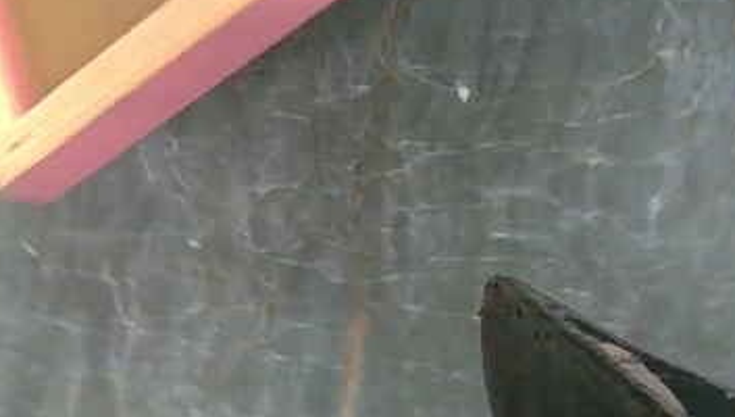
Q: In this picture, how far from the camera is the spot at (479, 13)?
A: 287 millimeters
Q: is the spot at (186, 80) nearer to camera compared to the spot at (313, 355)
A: yes
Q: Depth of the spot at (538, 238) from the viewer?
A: 285 millimeters
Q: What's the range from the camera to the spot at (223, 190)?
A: 313 millimeters
